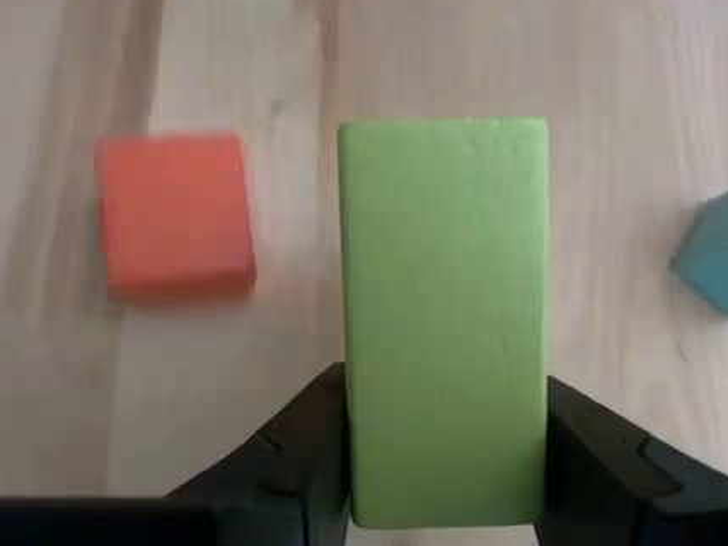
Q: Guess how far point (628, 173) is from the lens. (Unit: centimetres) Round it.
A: 18
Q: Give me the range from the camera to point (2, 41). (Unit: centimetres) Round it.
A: 14
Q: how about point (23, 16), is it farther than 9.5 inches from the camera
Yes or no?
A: no
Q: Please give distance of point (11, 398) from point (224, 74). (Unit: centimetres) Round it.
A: 10
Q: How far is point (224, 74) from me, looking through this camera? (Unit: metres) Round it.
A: 0.15
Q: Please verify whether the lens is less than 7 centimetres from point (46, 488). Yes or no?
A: no
